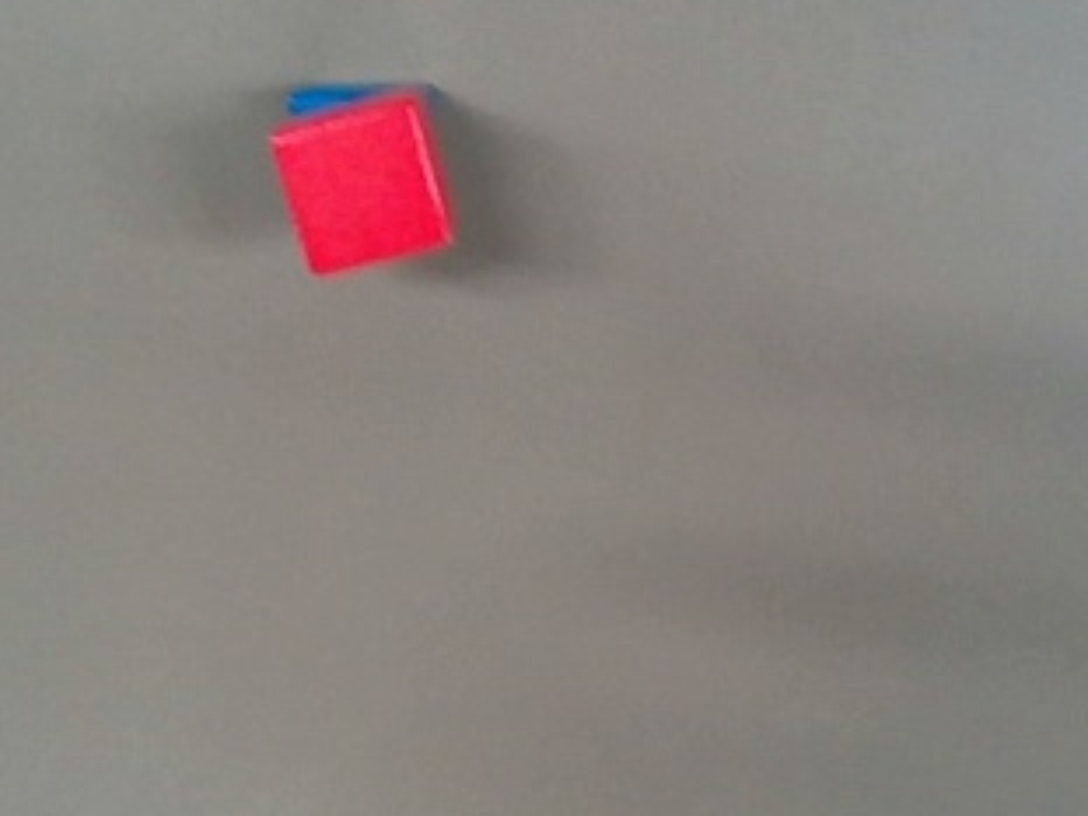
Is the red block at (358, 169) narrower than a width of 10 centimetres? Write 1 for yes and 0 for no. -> 1
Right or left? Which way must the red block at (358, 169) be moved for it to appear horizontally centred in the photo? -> right
